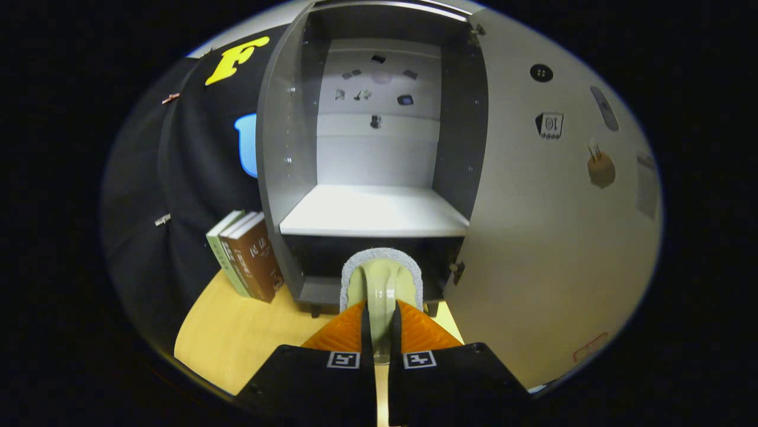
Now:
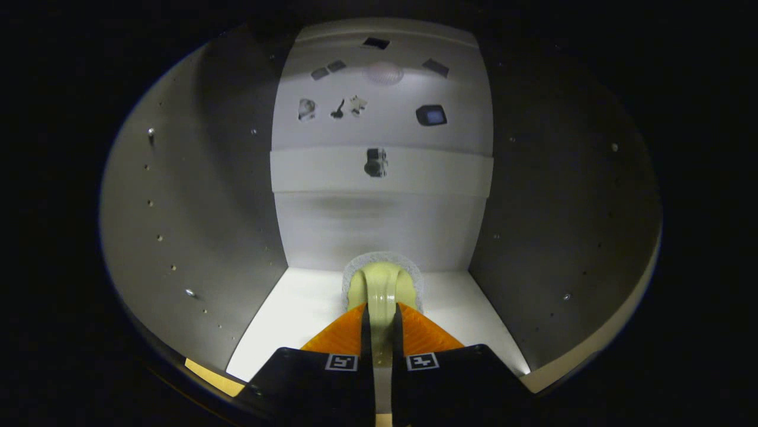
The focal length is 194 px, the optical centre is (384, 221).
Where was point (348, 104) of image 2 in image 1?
[362, 94]
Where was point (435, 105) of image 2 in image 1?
[407, 95]
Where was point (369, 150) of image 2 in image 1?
[373, 116]
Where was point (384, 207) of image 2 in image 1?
[379, 144]
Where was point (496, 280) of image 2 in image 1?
[444, 184]
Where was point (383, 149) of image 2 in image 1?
[380, 116]
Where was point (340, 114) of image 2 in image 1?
[358, 98]
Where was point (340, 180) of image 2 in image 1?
[357, 130]
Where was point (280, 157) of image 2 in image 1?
[323, 118]
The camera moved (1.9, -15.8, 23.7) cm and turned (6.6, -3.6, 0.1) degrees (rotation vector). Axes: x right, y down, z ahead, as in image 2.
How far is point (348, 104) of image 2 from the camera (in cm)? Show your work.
In image 1: (362, 94)
Lens distortion: too large to triangulate
Depth ≈ 22.6 cm
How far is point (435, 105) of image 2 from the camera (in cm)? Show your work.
In image 1: (407, 95)
Lens distortion: too large to triangulate
Depth ≈ 22.9 cm
